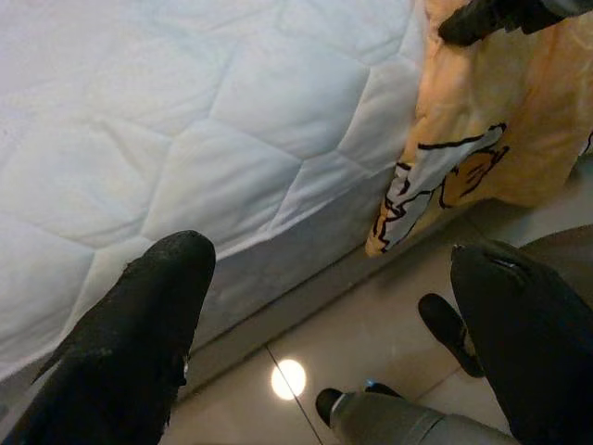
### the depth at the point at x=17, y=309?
285 millimeters

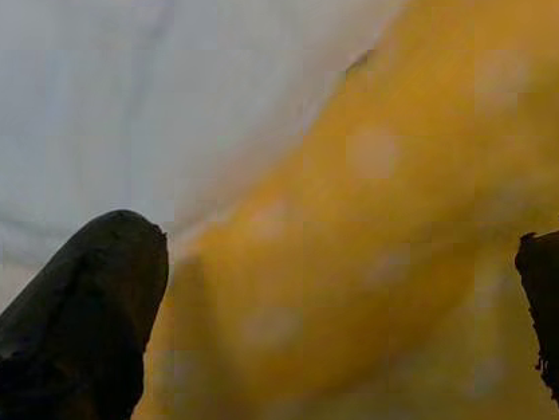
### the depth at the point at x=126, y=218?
99 millimeters

